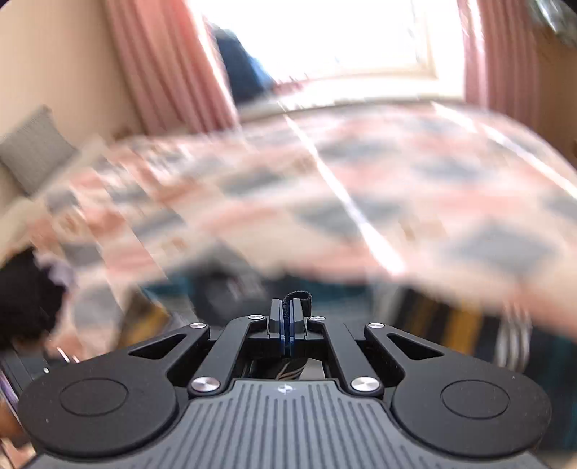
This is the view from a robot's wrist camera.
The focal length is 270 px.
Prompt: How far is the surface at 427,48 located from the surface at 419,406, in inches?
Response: 93.0 inches.

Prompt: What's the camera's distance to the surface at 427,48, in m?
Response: 1.460 meters.

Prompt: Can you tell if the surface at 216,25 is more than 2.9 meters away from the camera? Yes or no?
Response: No.

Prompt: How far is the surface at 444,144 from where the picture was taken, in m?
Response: 0.610 meters.

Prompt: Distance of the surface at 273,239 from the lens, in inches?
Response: 19.3 inches.

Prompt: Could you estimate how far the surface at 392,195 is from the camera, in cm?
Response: 50.5 centimeters.

